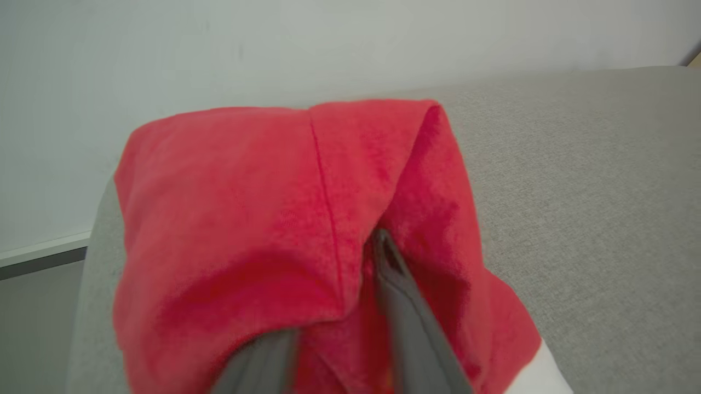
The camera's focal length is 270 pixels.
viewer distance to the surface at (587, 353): 13.5 cm.
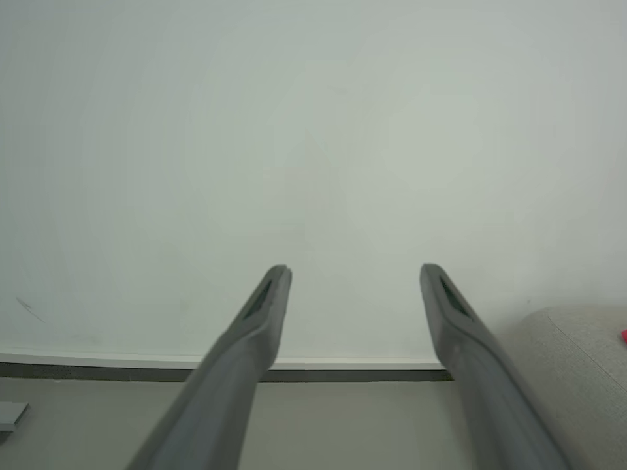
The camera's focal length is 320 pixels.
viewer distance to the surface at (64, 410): 59.8 cm.
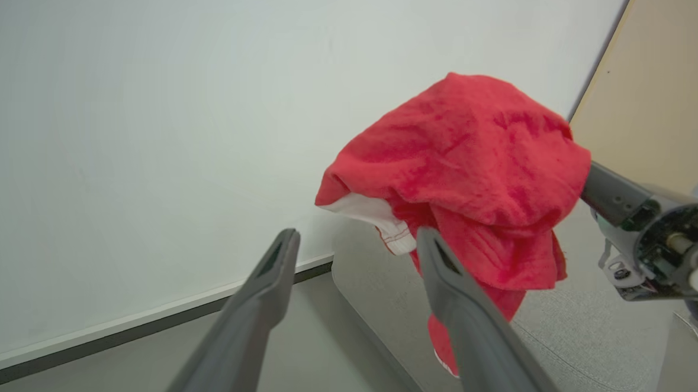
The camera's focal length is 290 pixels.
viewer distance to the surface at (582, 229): 55.1 cm.
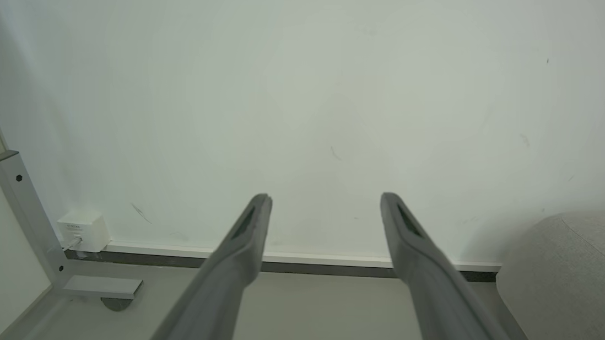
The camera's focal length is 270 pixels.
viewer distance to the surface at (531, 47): 47.9 cm.
